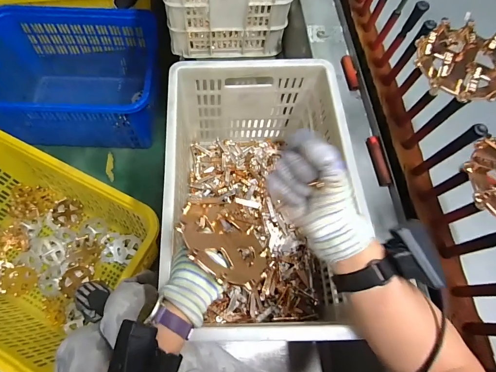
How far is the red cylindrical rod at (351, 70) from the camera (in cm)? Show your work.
Edge pixels: (345, 55), (355, 91)
Physical span ≈ 8.2 cm
Span in the image = √((355 - 345)² + (91 - 55)²) = 37 px
Focal length ≈ 300 px
Distance = focal length · physical span / span in the image = 300 · 8.2 / 37 = 66.5 cm
